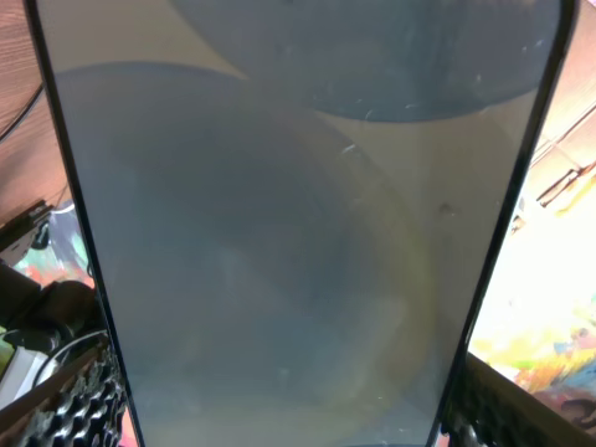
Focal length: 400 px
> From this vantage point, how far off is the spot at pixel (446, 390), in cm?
8.4 cm.
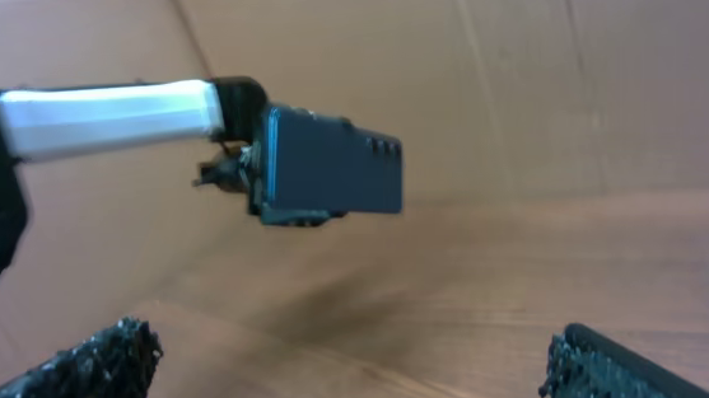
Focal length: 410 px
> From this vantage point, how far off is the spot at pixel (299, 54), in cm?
80.9 cm.
